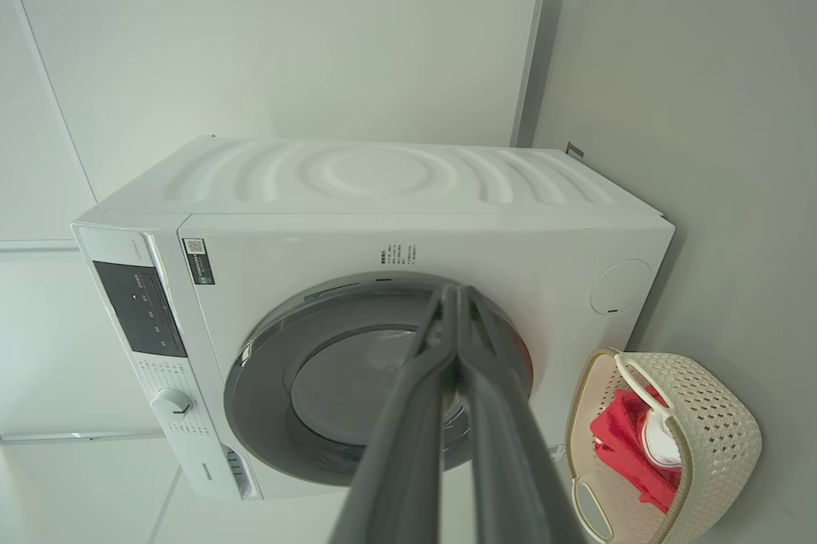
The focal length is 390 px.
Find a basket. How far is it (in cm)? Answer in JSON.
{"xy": [711, 424], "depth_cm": 40.8}
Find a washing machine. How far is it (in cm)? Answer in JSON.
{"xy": [274, 250], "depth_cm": 42.8}
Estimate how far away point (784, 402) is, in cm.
41.6
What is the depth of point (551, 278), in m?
0.541
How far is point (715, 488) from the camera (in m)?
0.398
